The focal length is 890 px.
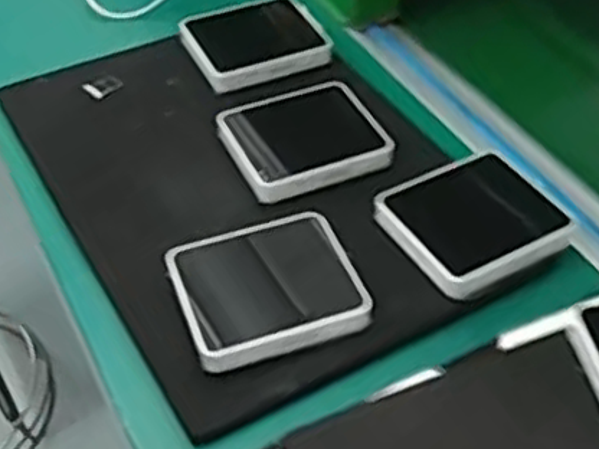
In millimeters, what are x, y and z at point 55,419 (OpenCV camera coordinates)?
(-361, 289, 1339)

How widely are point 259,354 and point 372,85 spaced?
0.28 m

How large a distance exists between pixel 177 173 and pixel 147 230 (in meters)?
0.06

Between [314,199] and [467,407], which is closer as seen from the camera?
[467,407]

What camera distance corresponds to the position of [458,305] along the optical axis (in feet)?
1.69

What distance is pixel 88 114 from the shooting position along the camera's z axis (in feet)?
2.16

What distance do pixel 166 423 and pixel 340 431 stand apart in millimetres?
102

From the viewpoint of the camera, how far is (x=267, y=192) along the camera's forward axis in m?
0.58

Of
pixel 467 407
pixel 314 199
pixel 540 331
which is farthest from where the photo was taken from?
pixel 314 199

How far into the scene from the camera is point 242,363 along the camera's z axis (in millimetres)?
487

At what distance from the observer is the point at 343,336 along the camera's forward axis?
0.50 m

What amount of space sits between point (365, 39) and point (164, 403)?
14.55 inches

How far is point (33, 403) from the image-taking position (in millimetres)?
1304

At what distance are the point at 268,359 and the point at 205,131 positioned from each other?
208 millimetres

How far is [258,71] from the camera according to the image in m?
0.68

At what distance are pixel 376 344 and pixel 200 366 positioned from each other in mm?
99

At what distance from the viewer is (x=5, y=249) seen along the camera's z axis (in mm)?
1518

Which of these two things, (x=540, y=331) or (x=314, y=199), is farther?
(x=314, y=199)

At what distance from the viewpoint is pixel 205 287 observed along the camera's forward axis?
0.54 meters

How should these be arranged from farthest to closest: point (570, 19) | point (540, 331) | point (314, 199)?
point (570, 19) > point (314, 199) > point (540, 331)

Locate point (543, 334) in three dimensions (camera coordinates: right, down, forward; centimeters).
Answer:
(13.0, 5.9, 47.8)

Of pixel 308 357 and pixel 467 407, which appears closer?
pixel 467 407

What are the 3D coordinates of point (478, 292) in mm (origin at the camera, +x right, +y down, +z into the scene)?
(105, 40, 522)
